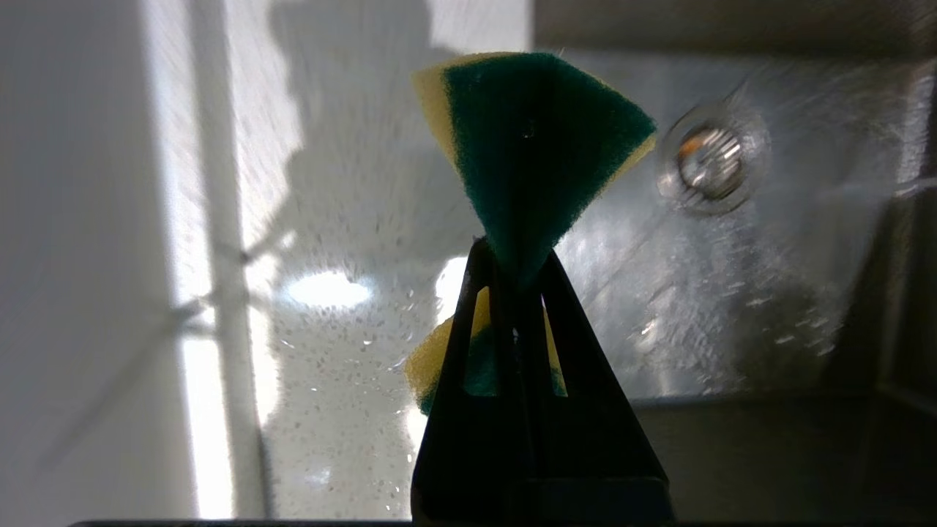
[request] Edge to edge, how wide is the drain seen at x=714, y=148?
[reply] 5.0 in.
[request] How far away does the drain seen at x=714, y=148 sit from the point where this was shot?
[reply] 20.7 in.
